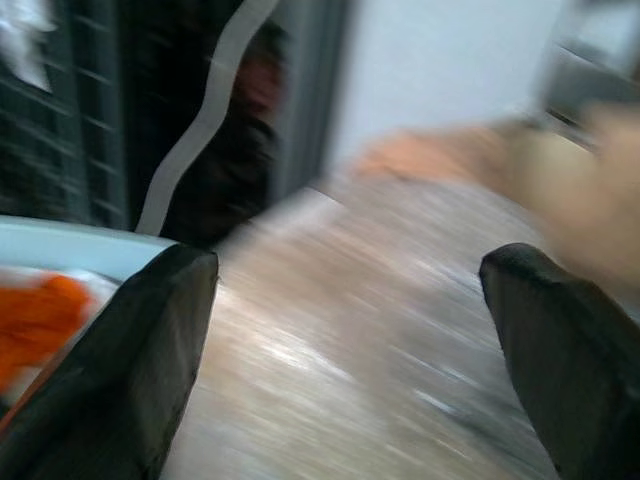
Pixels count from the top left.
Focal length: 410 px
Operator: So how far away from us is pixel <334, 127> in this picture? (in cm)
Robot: ~75.2 centimetres
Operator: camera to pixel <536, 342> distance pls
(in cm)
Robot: ~7.8 centimetres
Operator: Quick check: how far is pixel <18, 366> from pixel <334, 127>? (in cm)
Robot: ~58.4 centimetres
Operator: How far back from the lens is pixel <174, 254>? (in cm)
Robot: ~8.6 centimetres
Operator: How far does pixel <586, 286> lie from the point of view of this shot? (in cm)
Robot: ~7.3 centimetres
